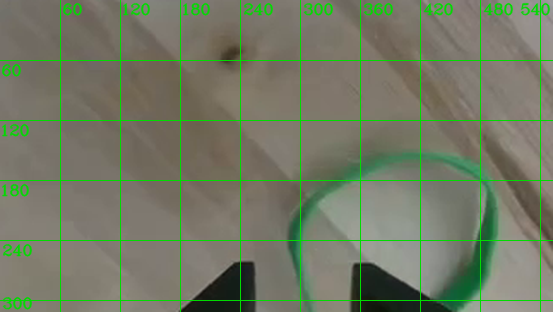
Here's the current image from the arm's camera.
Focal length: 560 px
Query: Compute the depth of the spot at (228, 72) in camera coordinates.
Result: The spot at (228, 72) sits about 120mm away.
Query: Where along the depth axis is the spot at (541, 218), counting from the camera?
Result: It's about 136mm away.
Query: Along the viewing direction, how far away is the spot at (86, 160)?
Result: Its depth is about 122mm.
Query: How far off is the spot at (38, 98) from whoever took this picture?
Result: Close to 117mm.
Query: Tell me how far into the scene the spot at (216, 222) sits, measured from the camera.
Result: Approximately 129mm.
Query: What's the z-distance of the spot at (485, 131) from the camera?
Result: I'd say 129mm.
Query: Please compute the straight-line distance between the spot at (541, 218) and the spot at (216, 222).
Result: ~79mm
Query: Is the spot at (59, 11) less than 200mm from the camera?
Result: Yes
